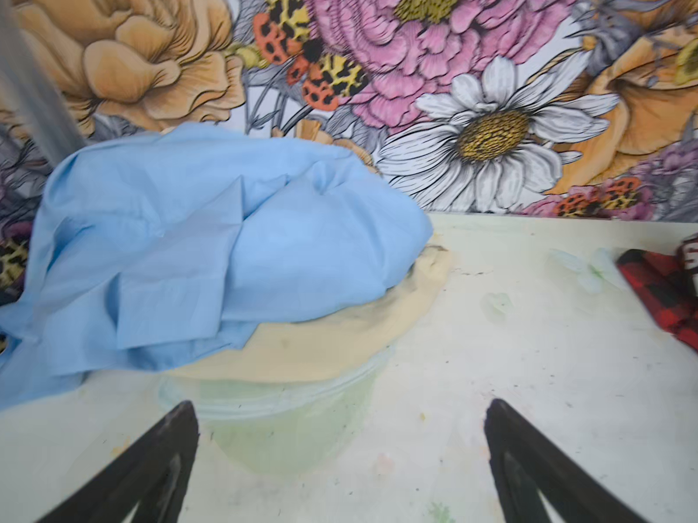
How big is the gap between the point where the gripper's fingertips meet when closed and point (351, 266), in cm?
25.0

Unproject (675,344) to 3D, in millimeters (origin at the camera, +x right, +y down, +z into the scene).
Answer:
(434, 103, 402)

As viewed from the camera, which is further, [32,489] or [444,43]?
[444,43]

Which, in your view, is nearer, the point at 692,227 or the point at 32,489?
the point at 32,489

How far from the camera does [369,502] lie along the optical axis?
275 millimetres

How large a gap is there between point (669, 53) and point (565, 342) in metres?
0.373

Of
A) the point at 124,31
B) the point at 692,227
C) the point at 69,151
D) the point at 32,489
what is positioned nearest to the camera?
the point at 32,489

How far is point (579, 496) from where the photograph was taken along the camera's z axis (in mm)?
63

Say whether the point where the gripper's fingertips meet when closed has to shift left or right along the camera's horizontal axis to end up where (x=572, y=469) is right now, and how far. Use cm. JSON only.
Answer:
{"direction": "right", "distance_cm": 5.3}

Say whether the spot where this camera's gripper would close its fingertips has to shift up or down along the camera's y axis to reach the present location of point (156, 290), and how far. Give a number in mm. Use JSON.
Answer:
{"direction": "up", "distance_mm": 23}

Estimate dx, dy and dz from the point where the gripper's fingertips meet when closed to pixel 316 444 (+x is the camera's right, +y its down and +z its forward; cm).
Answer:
(-3.1, 12.2, 20.2)

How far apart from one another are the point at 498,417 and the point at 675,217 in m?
0.795

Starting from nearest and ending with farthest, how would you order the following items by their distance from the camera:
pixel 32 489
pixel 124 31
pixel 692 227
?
pixel 32 489 < pixel 124 31 < pixel 692 227

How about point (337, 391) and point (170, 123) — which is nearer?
point (337, 391)

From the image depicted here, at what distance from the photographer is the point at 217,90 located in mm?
392

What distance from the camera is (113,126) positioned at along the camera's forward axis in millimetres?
420

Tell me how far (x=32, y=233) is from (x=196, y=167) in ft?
0.706

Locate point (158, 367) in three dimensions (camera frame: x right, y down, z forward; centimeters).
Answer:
(-18.8, 9.7, 28.9)

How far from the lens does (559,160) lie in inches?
19.13

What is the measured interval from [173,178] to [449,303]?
1.322 feet

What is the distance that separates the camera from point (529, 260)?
0.473m

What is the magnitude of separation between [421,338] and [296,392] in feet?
0.535

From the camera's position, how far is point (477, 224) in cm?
51.6

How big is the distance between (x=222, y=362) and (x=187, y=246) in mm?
118

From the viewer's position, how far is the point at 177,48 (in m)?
0.354

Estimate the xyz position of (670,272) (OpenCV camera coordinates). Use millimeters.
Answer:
(473, 14, 441)

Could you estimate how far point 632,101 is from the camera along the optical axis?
0.420 m
